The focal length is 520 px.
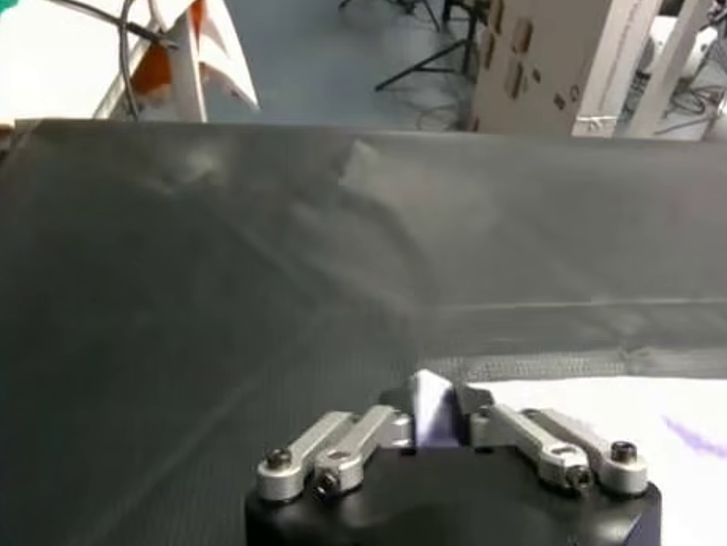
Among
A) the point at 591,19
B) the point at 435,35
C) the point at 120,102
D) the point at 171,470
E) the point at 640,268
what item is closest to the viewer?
the point at 171,470

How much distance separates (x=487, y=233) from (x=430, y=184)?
0.181 ft

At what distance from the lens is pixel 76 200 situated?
1.019ft

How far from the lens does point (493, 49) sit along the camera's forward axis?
64.29 inches

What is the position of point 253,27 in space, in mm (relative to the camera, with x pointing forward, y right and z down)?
(2654, -541, -1221)

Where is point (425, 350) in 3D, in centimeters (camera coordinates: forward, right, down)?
(24.6, 3.0, 3.7)

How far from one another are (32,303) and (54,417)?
6.7cm

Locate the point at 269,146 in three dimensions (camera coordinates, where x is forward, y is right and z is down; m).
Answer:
(0.360, -0.063, -0.085)

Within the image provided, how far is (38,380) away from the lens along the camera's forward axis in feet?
0.75

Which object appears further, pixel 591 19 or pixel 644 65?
pixel 644 65

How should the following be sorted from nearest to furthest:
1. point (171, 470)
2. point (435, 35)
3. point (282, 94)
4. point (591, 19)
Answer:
point (171, 470) → point (591, 19) → point (282, 94) → point (435, 35)

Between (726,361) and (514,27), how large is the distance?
4.738 feet

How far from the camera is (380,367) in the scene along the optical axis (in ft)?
0.78

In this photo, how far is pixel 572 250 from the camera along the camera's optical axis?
301 millimetres

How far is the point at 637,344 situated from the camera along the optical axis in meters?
0.25

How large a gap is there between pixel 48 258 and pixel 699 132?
2.58m

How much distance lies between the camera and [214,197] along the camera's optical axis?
320 millimetres

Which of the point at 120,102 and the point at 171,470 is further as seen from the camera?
the point at 120,102

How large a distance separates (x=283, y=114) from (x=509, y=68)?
35.90 inches

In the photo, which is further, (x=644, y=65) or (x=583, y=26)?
(x=644, y=65)

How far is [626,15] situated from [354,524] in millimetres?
1181

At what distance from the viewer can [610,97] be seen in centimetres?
113.5

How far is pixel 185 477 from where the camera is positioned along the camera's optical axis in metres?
0.20
